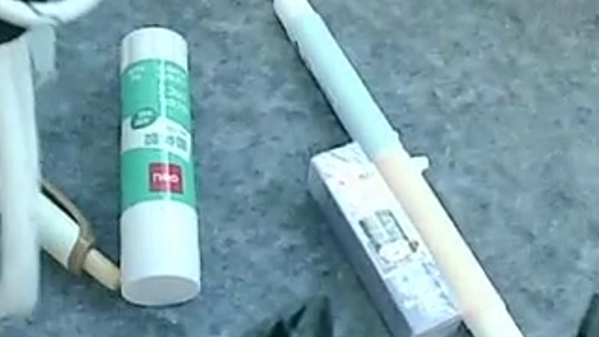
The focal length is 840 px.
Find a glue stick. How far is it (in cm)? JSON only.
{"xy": [158, 225], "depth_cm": 21.5}
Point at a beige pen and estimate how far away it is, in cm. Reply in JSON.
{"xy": [66, 236], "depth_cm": 21.9}
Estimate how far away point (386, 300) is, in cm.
22.1
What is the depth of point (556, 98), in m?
0.278
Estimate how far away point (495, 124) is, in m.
0.267
